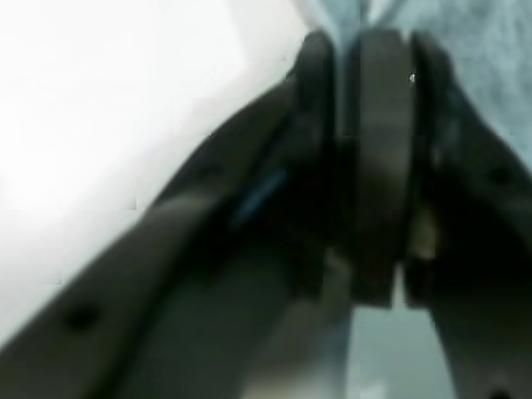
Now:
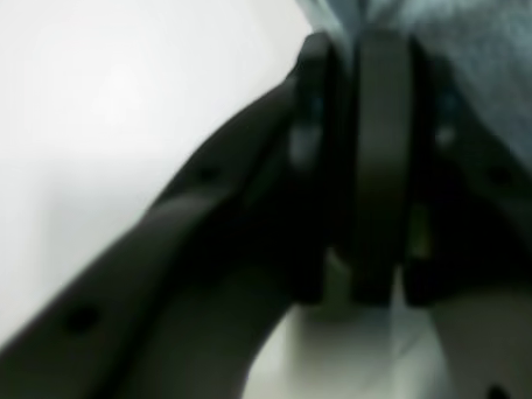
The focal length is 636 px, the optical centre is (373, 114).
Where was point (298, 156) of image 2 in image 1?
on the gripper
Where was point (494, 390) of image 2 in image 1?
on the gripper
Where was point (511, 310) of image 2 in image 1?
on the gripper
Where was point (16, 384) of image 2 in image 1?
on the gripper
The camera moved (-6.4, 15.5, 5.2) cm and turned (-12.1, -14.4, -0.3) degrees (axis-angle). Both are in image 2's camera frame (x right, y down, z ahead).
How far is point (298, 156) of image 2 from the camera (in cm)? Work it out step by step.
Same point in image 1: it moves with the camera, so can't triangulate
Estimated depth ≈ 9.2 cm
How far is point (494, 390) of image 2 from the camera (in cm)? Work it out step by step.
Same point in image 1: it moves with the camera, so can't triangulate
Estimated depth ≈ 8.1 cm
